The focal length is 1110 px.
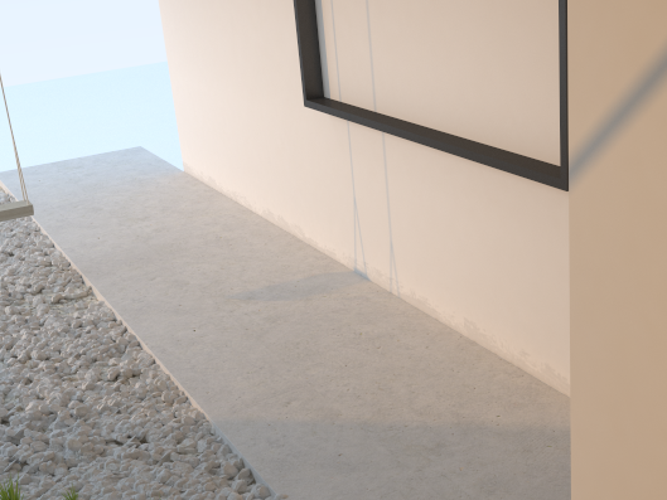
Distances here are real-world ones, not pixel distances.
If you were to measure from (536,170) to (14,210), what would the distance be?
111 inches

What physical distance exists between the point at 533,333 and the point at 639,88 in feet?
6.85

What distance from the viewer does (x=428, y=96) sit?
414cm

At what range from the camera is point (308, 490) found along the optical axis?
3261 mm

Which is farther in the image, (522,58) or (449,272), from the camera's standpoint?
(449,272)

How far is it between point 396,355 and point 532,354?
551mm

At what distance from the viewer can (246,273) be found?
5.27 m

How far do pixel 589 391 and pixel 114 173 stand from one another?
588 cm

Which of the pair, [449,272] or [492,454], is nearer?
[492,454]

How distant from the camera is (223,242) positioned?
580 centimetres

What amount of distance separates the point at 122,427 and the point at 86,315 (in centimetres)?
127

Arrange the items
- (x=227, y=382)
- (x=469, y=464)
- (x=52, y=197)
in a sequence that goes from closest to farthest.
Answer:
(x=469, y=464) → (x=227, y=382) → (x=52, y=197)

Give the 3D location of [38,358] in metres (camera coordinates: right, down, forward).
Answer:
(-1.22, 0.45, 4.57)

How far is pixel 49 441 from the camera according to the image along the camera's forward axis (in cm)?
374

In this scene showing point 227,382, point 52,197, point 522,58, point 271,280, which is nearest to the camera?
point 522,58

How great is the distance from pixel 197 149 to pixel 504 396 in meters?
3.76

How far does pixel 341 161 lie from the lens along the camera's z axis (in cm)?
504

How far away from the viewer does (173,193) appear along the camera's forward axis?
6899 mm

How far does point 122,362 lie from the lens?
4441 millimetres

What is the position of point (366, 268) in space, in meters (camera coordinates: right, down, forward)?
(0.15, 0.09, 5.02)

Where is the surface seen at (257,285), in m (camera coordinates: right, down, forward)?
(-0.35, 0.16, 5.10)

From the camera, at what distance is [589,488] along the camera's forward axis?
2.17 m

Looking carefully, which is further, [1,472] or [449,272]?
[449,272]
